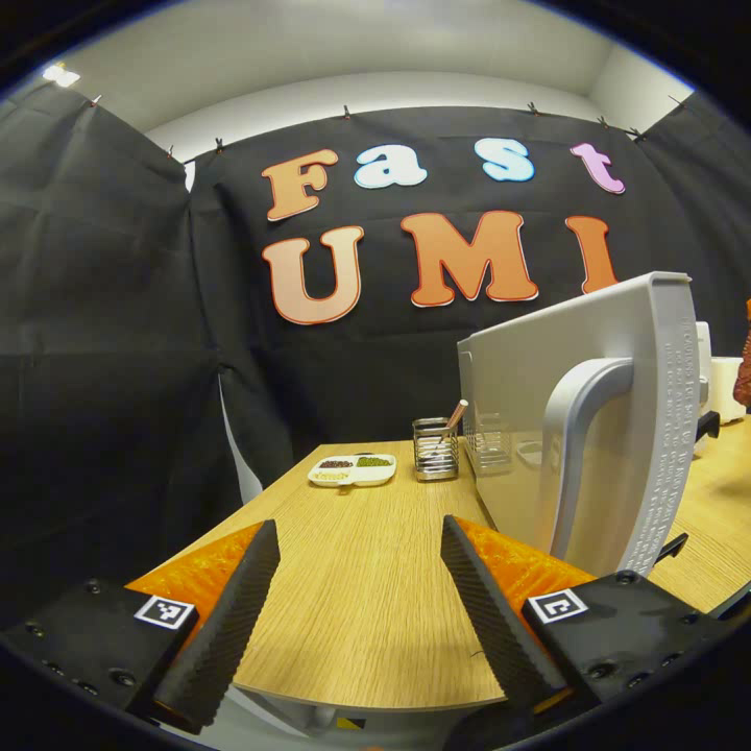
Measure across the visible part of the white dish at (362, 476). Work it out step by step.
Physical span ≈ 16.0 cm
Opposite edges: (309, 471), (395, 468)
Span in the image = sqrt((395 - 309)^2 + (471 - 468)^2) = 86 px
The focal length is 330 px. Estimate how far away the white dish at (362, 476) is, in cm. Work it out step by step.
Distance from the camera = focal length * physical span / span in the image = 330 * 16.0 / 86 = 61.4 cm
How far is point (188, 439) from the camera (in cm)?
83.6
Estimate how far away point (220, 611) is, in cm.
6.8
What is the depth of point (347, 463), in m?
0.65
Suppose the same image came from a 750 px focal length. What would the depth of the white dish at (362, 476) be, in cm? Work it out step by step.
Distance from the camera = focal length * physical span / span in the image = 750 * 16.0 / 86 = 139.5 cm
